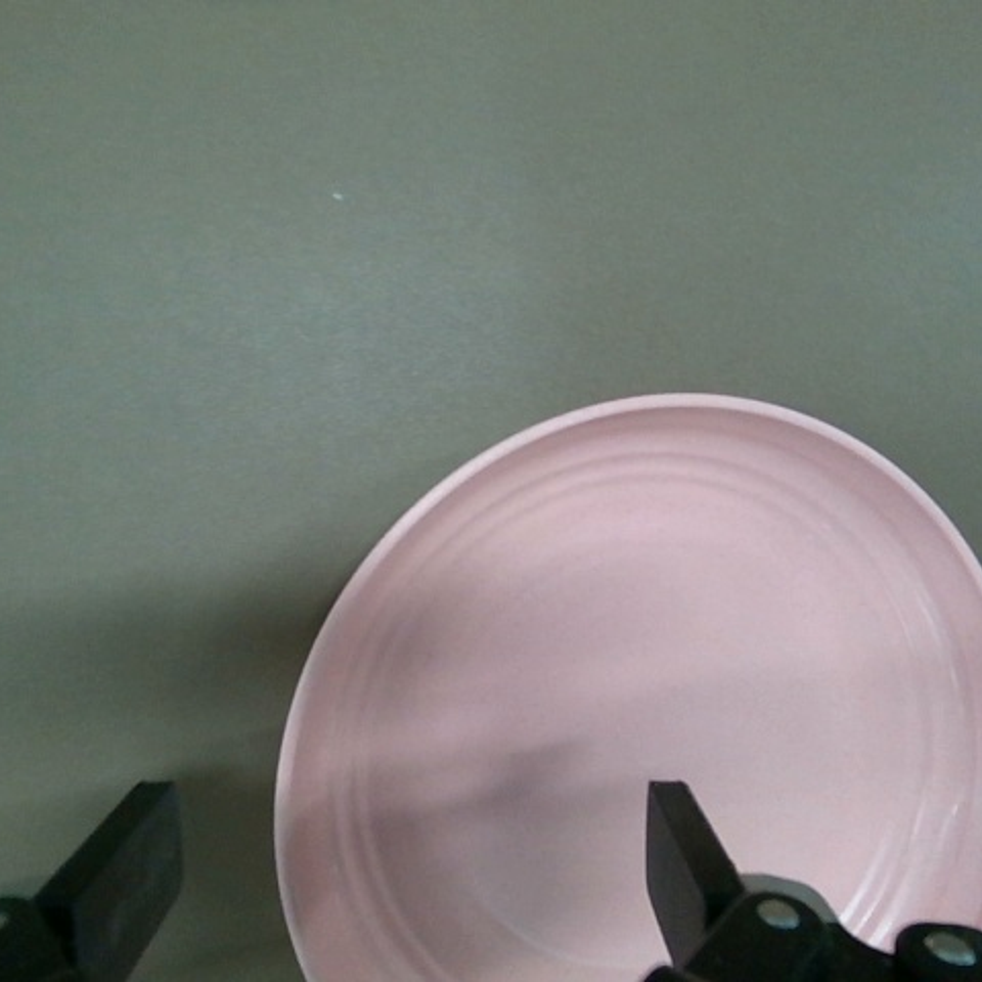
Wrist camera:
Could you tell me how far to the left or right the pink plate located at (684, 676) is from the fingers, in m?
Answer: right by 0.070
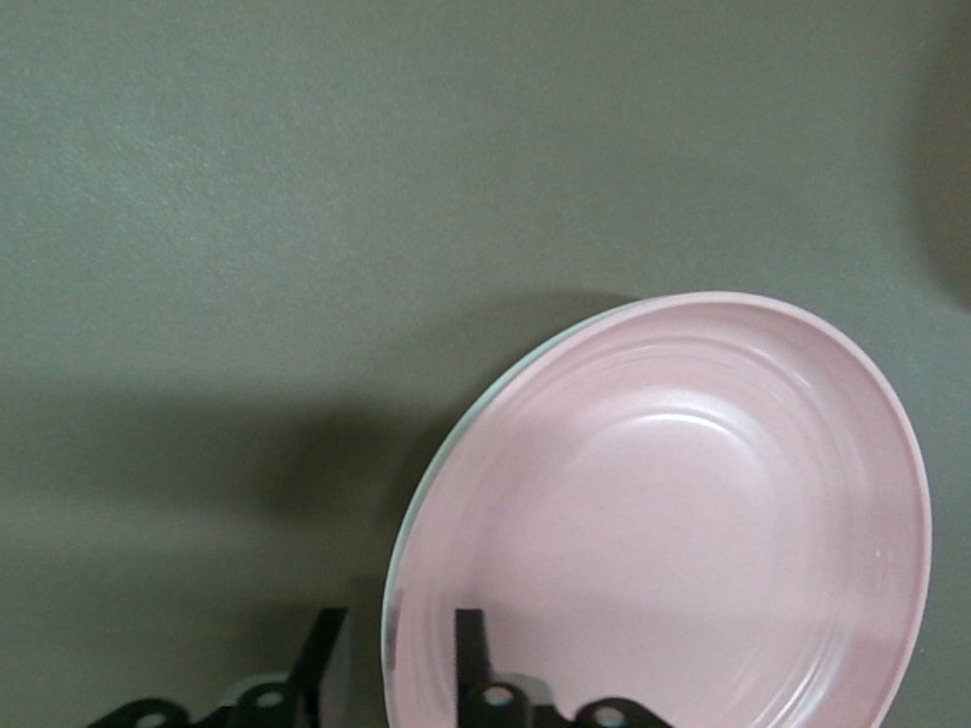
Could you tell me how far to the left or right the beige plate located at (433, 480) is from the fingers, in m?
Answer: right by 0.008
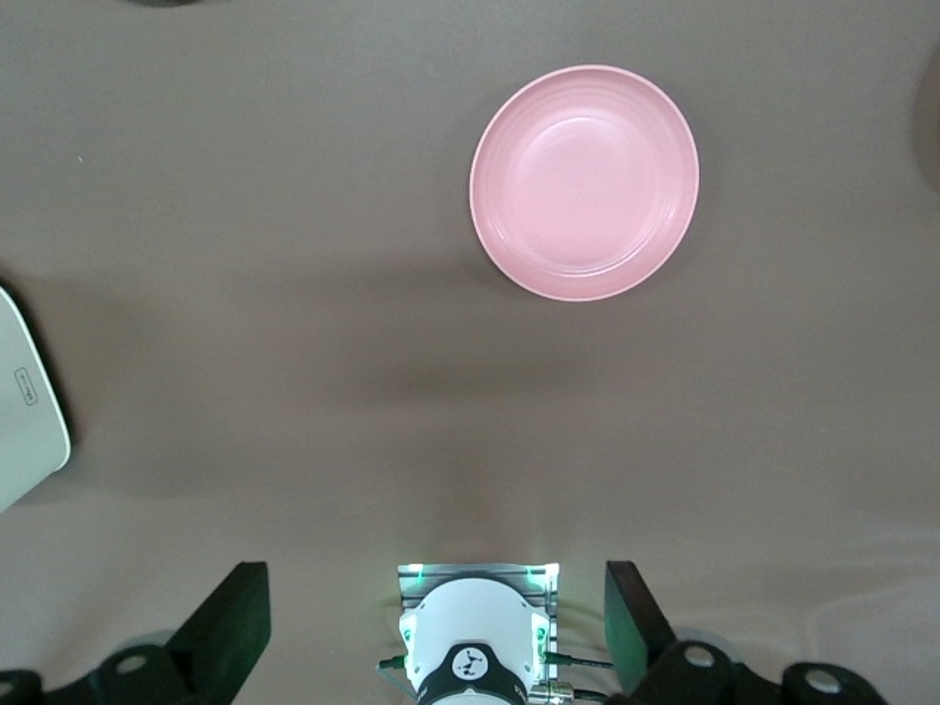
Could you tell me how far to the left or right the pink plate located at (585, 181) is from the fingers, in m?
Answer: right by 0.108
